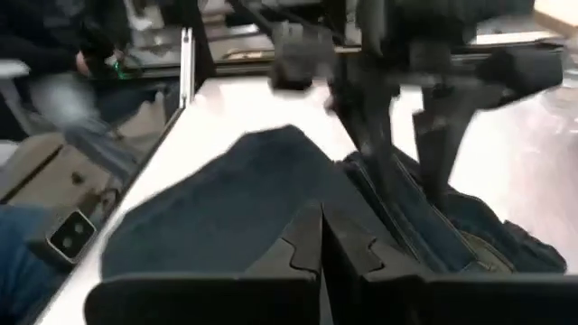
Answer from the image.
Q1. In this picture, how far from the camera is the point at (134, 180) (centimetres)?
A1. Roughly 41.6 centimetres.

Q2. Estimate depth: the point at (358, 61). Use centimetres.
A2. Its depth is about 19.1 centimetres.

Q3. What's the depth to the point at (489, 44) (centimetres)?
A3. 59.4 centimetres from the camera.

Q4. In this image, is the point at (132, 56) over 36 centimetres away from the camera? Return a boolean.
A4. true

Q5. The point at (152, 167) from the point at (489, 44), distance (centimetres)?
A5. About 68.0 centimetres.

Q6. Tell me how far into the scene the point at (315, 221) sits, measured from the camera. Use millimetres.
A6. Roughly 85 millimetres.

